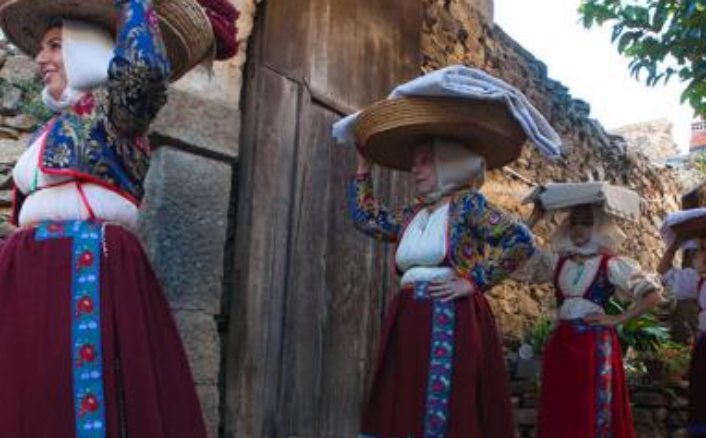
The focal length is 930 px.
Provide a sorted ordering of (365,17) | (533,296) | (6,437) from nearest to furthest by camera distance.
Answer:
(6,437) → (365,17) → (533,296)

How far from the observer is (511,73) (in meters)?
7.40

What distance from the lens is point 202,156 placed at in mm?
4234

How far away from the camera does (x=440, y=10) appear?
632 cm

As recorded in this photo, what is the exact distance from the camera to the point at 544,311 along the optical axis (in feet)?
24.6

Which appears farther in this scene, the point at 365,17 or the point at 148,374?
the point at 365,17

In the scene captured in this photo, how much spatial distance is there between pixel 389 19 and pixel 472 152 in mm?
1868

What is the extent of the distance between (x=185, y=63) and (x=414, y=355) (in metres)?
1.48

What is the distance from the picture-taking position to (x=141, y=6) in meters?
2.59

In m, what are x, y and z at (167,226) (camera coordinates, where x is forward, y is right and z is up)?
(4.01, -0.79, -0.03)

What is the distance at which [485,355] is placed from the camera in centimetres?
385

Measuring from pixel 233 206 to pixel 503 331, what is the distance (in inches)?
122

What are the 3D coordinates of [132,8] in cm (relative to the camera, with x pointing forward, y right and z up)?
(258, -60, 57)

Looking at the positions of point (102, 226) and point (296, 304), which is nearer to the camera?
point (102, 226)

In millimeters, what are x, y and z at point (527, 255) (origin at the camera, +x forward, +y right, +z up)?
(3835, 726, -154)

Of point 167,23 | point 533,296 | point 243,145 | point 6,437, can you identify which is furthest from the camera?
point 533,296

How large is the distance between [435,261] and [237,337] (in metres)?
1.11

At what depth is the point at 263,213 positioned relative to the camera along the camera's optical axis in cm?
457

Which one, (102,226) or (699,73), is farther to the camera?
(699,73)

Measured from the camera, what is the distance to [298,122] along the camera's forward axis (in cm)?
486

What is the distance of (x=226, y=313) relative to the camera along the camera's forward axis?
14.4ft

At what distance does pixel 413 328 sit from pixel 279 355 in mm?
1061

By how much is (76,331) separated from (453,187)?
6.37 ft
